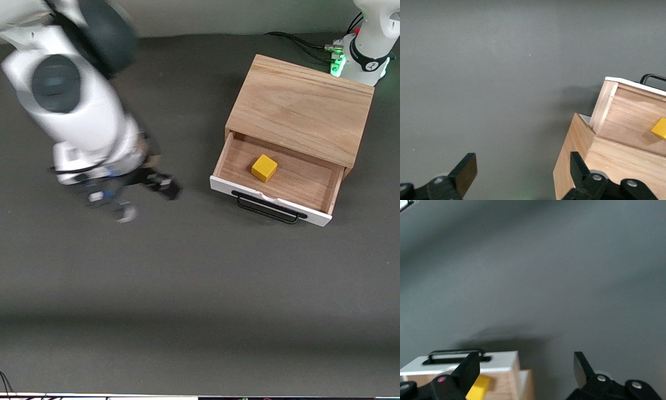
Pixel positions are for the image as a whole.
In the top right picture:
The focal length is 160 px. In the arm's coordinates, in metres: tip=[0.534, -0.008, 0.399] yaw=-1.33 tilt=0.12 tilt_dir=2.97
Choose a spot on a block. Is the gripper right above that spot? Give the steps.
Block: at (659, 128)
Where the gripper would land: (536, 96)
Offset right in the picture ~ 0.326 m
Offset up in the picture ~ -0.066 m
Picture right, in the arm's axes = (cos(yaw), sin(yaw)) = (cos(-1.33), sin(-1.33)) = (0.238, -0.971)
Picture up, in the arm's axes = (-sin(yaw), cos(yaw)) = (0.971, 0.238)
Move = offset right * picture right + offset up * picture up = 0.326 * (0.238, -0.971) + (-0.066) * (0.971, 0.238) = (0.014, -0.332) m
Goal = tip + move = (0.534, -0.008) + (0.014, -0.332) = (0.548, -0.340) m
Length of the move = sqrt(0.014**2 + (-0.332)**2) = 0.332 m
Lined up (within 0.02 m)? 0.332 >= 0.02, so no
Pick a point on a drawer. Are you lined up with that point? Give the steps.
Drawer: at (624, 113)
Where the gripper would land: (536, 96)
Offset right in the picture ~ 0.243 m
Offset up in the picture ~ -0.028 m
Picture right, in the arm's axes = (cos(yaw), sin(yaw)) = (cos(-1.33), sin(-1.33)) = (0.238, -0.971)
Picture up, in the arm's axes = (-sin(yaw), cos(yaw)) = (0.971, 0.238)
Move = offset right * picture right + offset up * picture up = 0.243 * (0.238, -0.971) + (-0.028) * (0.971, 0.238) = (0.031, -0.243) m
Goal = tip + move = (0.534, -0.008) + (0.031, -0.243) = (0.565, -0.251) m
Length of the move = sqrt(0.031**2 + (-0.243)**2) = 0.245 m
Lined up (within 0.02 m)? 0.245 >= 0.02, so no
